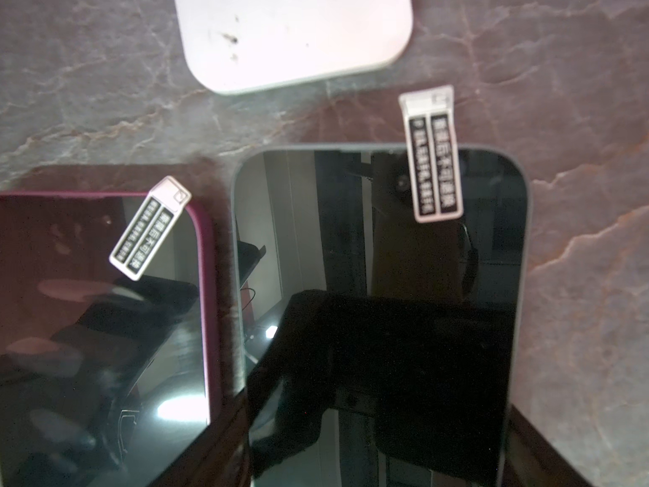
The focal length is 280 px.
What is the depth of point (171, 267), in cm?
8.5
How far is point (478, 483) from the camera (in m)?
0.083
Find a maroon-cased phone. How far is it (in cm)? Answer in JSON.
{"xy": [87, 345], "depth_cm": 8.8}
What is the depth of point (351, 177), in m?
0.082
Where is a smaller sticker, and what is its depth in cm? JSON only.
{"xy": [150, 227], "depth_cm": 8.4}
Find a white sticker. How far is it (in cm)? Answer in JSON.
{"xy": [435, 160], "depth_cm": 8.0}
